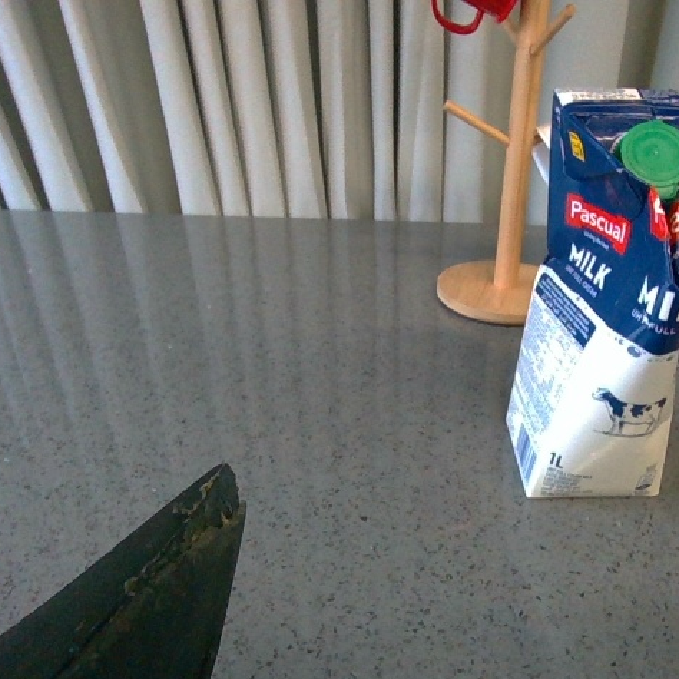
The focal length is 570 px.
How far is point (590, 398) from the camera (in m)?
0.270
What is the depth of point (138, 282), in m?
0.566
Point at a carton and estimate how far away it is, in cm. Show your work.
Location: (590, 411)
Edges: (583, 495), (643, 90)
Span in pixels = √((643 - 583)² + (495 - 90)²) = 409 px
Actual span ≈ 20.3 cm
Depth = focal length × actual span / span in pixels = 570 × 20.3 / 409 = 28.3 cm
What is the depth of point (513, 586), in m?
0.263
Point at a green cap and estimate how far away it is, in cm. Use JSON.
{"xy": [653, 151], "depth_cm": 23.7}
